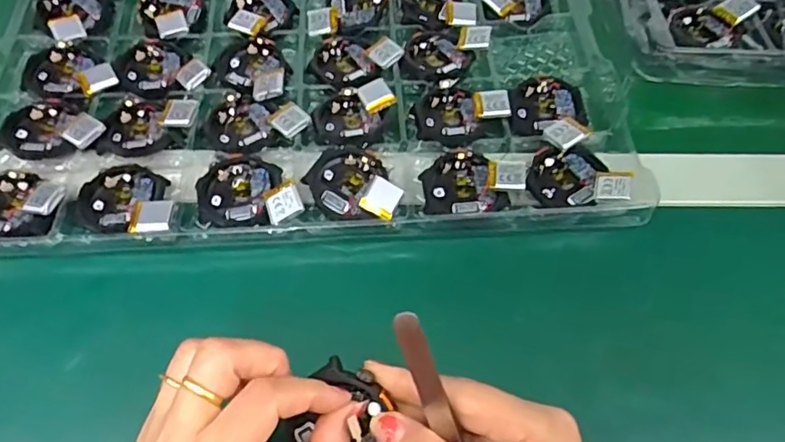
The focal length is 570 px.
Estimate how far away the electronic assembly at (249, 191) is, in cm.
34.8
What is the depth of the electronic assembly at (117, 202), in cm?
34.5
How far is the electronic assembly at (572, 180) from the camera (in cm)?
35.7
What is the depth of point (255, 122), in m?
0.371
